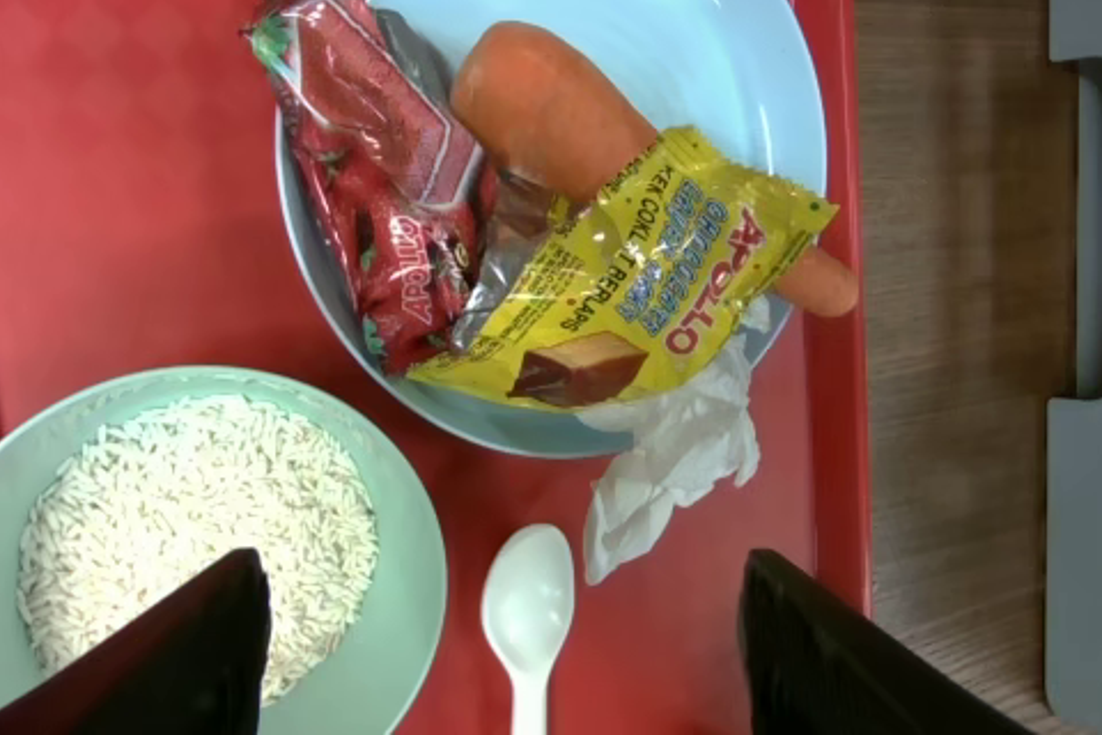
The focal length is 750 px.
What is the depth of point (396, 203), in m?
0.212
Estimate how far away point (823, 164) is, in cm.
26.0
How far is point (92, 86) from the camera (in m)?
0.201
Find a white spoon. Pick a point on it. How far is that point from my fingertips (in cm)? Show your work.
Where the fingertips would meet: at (503, 588), depth ≈ 9.5 cm
White spoon: at (533, 573), depth ≈ 24.4 cm
Ahead = object depth − fingertip depth = 24.4 − 9.5 = 14.9 cm
Right of the fingertips ≈ 0.8 cm
Down from the fingertips ≈ 4.8 cm
Total distance = √(ahead² + right² + down²) = √(14.9² + 0.8² + 4.8²) = 15.7 cm
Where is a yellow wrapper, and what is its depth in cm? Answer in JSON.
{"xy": [614, 320], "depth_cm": 17.5}
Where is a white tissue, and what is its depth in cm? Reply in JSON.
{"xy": [689, 426], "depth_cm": 21.0}
